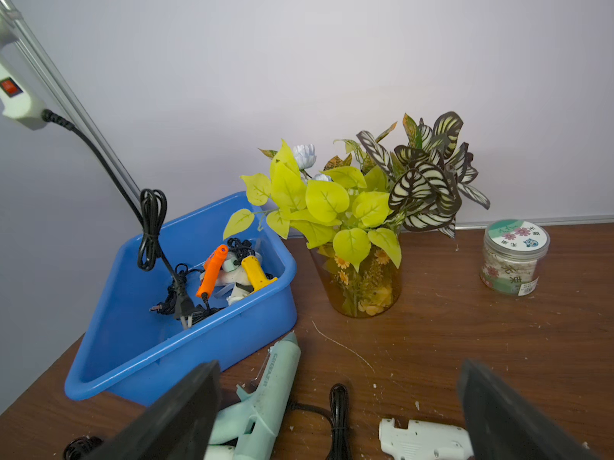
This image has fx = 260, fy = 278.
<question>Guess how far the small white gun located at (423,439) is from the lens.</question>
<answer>27.6 cm.</answer>
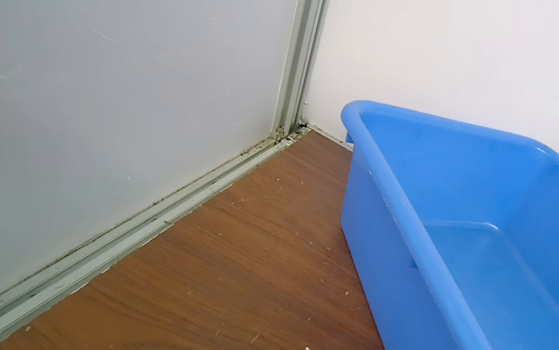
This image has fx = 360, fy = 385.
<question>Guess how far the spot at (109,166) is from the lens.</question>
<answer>37.1 cm.</answer>
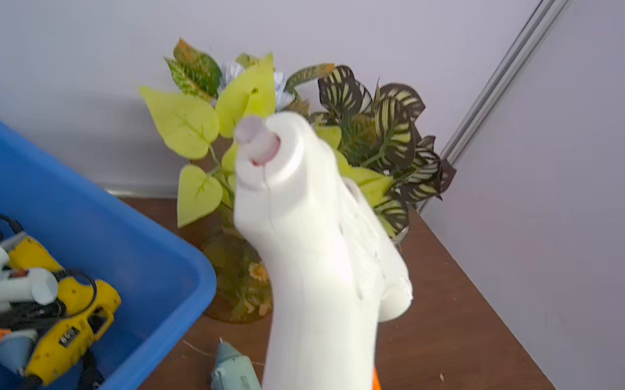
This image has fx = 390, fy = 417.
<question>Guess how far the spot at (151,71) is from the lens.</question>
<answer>50.0 cm.</answer>
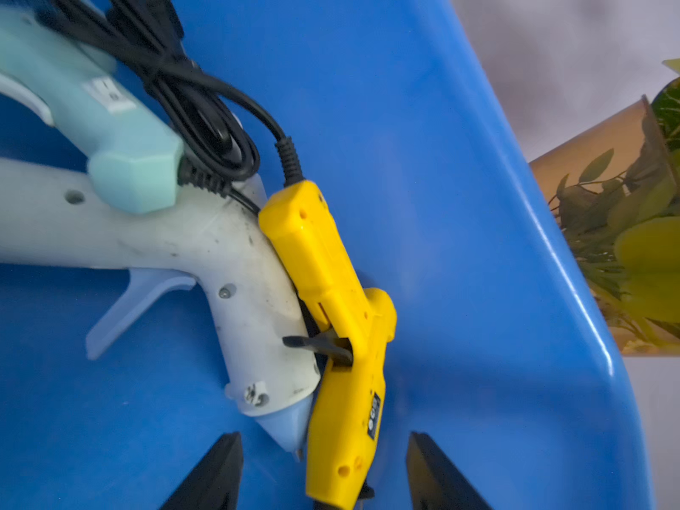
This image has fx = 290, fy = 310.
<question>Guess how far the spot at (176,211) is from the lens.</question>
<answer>11.0 cm.</answer>
